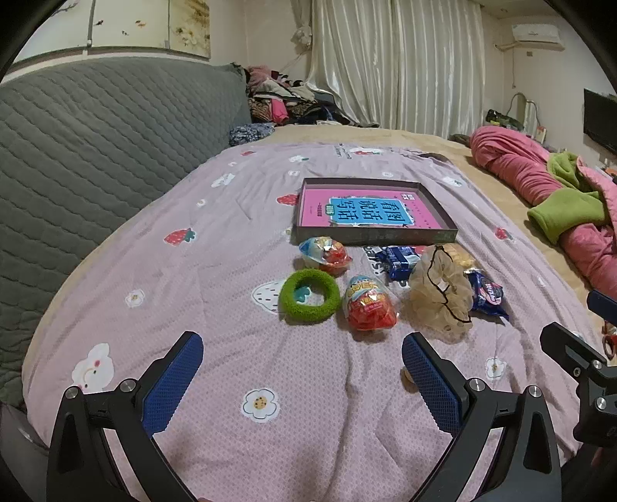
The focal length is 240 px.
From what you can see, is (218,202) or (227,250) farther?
(218,202)

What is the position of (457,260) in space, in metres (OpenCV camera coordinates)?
(0.226, -0.007, 0.302)

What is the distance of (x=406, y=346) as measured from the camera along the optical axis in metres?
0.105

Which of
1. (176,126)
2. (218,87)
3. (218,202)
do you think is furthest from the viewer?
(218,87)

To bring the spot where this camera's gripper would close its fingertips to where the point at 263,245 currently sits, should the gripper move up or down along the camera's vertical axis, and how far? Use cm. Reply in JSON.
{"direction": "up", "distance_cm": 6.6}

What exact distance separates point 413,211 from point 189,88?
107.9 cm

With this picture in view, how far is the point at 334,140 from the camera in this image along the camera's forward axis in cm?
108.8

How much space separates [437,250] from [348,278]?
0.127 meters

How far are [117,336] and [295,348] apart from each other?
0.242 metres

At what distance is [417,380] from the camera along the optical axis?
0.089 m

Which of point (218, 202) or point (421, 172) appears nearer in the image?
point (218, 202)

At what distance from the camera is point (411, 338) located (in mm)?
102

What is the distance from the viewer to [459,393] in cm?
5.9

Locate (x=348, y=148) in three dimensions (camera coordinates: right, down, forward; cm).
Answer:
(17.6, -46.9, 87.3)

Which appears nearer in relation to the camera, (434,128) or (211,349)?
(211,349)

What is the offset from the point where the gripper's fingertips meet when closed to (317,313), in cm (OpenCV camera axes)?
(1.5, 2.0, 13.3)

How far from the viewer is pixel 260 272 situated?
1.105 feet

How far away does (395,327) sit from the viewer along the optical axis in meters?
0.255

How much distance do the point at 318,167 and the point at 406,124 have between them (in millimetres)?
2382

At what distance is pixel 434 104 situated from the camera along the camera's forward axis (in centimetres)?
204.5

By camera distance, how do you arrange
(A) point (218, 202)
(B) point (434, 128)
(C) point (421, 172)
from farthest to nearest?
1. (B) point (434, 128)
2. (C) point (421, 172)
3. (A) point (218, 202)

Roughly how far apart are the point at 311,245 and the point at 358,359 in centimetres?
16.6

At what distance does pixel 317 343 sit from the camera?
246mm

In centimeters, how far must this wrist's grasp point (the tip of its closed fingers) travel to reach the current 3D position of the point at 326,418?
11.7

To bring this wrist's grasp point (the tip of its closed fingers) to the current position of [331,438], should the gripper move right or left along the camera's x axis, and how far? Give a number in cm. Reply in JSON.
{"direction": "right", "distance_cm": 2.3}

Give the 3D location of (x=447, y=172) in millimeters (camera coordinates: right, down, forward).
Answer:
(497, -319, 675)

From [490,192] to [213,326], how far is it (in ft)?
2.863
